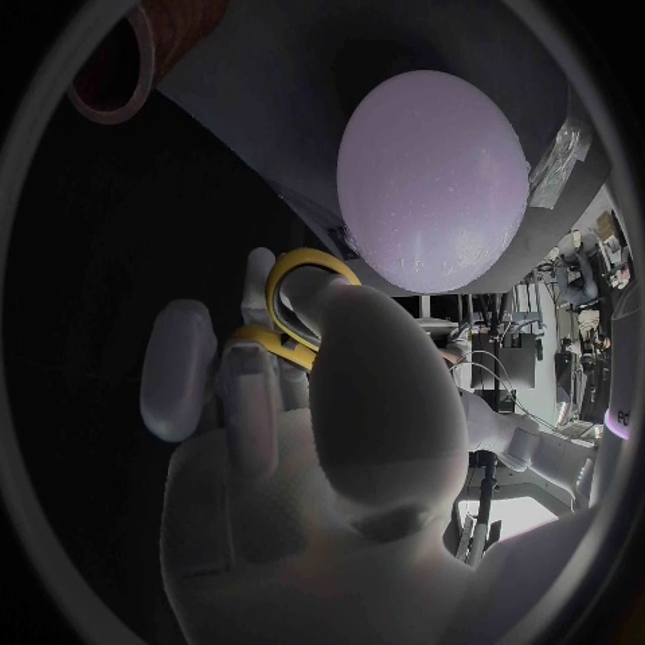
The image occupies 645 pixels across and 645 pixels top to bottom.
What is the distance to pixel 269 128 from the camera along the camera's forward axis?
16.5 centimetres

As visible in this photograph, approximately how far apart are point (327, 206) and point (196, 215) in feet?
1.218

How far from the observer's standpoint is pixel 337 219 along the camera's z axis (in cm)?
31.8

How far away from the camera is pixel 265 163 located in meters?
0.211

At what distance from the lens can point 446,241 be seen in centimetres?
9.8

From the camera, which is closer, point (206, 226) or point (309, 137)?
point (309, 137)

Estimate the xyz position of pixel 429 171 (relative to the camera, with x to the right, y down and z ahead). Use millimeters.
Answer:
(64, -70, 78)

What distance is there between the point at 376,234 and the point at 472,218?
2.66 inches

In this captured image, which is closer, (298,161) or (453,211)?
(453,211)

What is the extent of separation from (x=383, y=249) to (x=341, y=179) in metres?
0.058

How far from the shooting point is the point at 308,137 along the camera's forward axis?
17.8cm

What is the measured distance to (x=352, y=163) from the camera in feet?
0.373

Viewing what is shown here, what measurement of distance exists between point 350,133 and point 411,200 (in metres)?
0.068

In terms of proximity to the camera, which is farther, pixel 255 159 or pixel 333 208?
pixel 333 208

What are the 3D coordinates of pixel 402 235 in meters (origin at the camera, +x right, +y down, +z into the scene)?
(0.059, -0.048, 0.112)

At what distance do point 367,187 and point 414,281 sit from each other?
7.3cm

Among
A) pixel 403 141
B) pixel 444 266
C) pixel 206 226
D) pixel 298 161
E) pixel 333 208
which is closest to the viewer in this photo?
pixel 403 141

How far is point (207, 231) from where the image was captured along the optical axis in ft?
1.428

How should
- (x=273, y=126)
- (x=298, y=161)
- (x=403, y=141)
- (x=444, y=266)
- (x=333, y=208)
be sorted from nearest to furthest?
1. (x=403, y=141)
2. (x=444, y=266)
3. (x=273, y=126)
4. (x=298, y=161)
5. (x=333, y=208)

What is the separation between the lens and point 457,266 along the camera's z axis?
0.109 m

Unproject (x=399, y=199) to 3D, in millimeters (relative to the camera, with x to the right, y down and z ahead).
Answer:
(52, -63, 98)

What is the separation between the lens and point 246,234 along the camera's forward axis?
51.0 centimetres
